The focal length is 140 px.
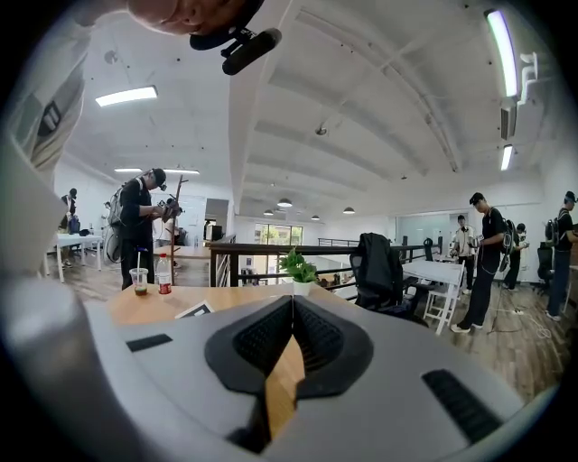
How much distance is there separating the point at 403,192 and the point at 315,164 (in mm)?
3989

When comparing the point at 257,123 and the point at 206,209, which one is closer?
the point at 257,123

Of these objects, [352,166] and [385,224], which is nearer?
[352,166]

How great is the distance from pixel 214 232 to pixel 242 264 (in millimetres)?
2727

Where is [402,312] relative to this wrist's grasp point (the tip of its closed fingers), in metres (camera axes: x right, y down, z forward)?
(0.980, 0.663, 0.789)

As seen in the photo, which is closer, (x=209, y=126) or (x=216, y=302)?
(x=216, y=302)

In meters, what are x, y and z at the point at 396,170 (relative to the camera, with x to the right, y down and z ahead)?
(3.823, -2.222, 4.035)

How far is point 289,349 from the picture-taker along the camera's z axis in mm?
344

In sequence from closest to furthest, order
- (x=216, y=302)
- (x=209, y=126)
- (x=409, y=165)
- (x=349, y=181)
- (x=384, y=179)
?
(x=216, y=302) → (x=209, y=126) → (x=409, y=165) → (x=384, y=179) → (x=349, y=181)

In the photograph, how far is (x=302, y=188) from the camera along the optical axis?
626.9 cm

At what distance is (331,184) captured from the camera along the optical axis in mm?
5866

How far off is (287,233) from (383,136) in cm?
589.5

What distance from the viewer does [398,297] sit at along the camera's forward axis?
3.545ft

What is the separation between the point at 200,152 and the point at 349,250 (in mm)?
5253

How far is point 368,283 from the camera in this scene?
1136 mm

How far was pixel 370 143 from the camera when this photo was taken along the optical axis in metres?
3.053

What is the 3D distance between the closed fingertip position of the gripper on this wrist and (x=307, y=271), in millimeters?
635

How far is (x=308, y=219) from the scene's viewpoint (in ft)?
25.932

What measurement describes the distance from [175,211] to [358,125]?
3.814m

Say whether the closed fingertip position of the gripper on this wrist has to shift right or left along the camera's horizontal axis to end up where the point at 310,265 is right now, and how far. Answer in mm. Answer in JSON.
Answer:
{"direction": "right", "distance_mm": 113}

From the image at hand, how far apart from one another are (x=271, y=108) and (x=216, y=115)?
4.313 ft

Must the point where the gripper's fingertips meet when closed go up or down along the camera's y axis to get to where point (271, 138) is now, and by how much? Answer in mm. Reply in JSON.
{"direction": "up", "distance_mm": 2543}

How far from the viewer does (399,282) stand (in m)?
1.091

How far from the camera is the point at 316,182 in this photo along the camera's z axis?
577.0 centimetres

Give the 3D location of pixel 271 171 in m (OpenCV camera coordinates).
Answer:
(-0.754, -2.276, 5.000)

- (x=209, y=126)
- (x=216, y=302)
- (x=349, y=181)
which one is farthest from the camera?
(x=349, y=181)

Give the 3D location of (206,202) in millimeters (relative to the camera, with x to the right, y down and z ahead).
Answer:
(-3385, -1137, 4920)
